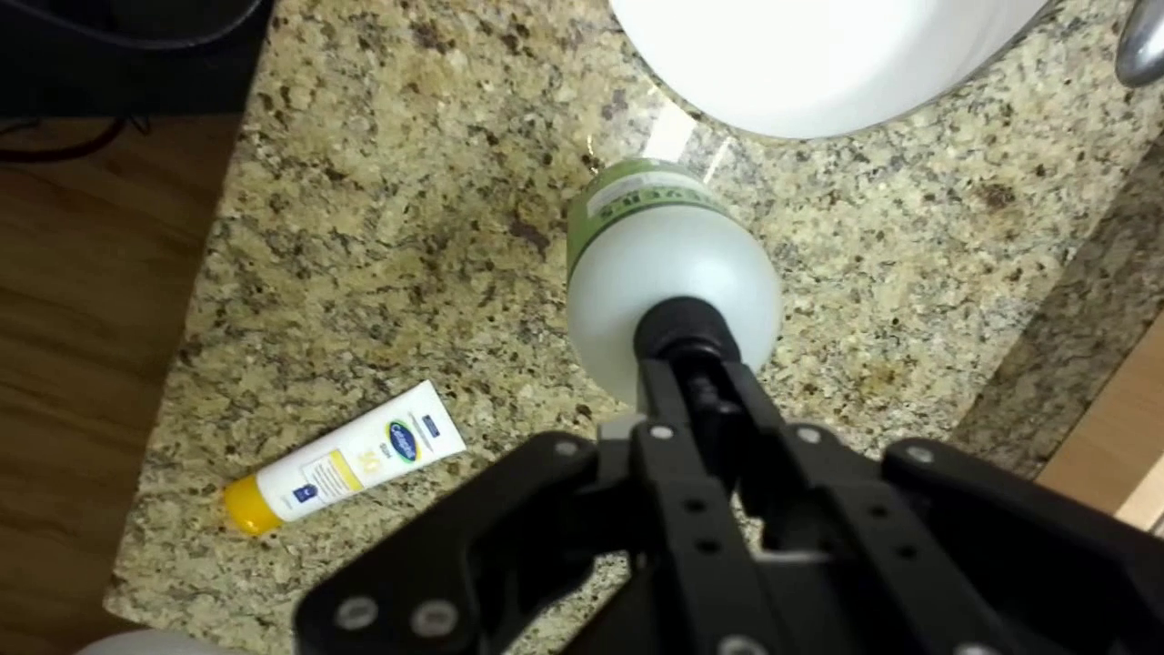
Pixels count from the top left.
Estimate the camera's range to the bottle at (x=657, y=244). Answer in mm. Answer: The camera is 193 millimeters from the bottle at (x=657, y=244).
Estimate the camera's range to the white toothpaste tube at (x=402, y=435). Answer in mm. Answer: The camera is 476 millimeters from the white toothpaste tube at (x=402, y=435).
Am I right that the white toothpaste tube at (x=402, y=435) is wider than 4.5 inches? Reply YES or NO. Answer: NO
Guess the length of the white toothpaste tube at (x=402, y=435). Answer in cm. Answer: I make the white toothpaste tube at (x=402, y=435) about 16.6 centimeters.
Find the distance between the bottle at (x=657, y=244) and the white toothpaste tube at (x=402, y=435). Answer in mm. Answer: I'd say 335 millimeters.
